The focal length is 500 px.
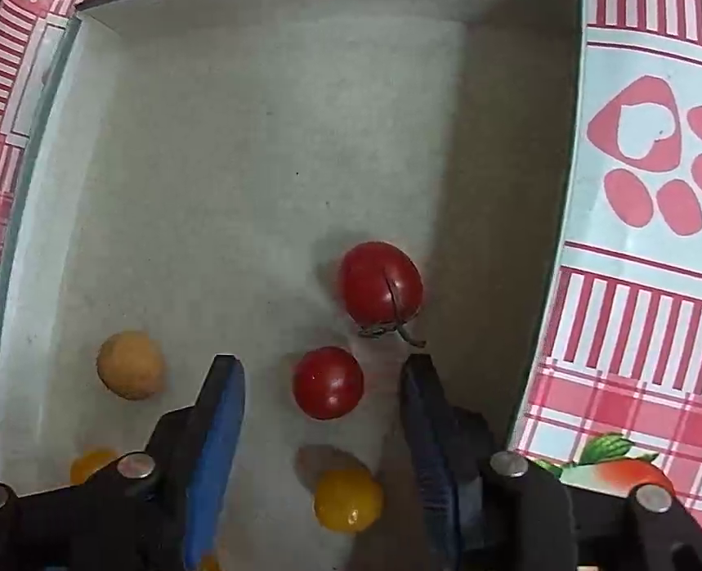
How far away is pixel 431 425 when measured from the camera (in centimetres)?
9.4

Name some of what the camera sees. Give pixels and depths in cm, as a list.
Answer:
- larger red tomato (380,281): 12.6 cm

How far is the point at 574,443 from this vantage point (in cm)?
12.2

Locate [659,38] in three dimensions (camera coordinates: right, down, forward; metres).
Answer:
(0.093, -0.070, 0.115)

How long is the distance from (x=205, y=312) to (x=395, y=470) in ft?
0.275

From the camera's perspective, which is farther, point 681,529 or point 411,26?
point 411,26

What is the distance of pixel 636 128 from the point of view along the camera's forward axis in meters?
0.118

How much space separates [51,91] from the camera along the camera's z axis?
182 millimetres

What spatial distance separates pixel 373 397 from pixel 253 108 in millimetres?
106

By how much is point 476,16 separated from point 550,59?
26 mm

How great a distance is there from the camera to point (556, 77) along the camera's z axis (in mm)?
126

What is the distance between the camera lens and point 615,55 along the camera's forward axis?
0.121 m

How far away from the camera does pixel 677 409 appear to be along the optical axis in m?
0.111

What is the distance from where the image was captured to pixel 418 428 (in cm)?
10.2

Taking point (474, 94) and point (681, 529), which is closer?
point (681, 529)

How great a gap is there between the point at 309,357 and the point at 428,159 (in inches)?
2.58

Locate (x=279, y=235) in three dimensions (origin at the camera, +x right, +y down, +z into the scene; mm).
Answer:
(-23, -16, 160)

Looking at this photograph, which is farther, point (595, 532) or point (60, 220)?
point (60, 220)
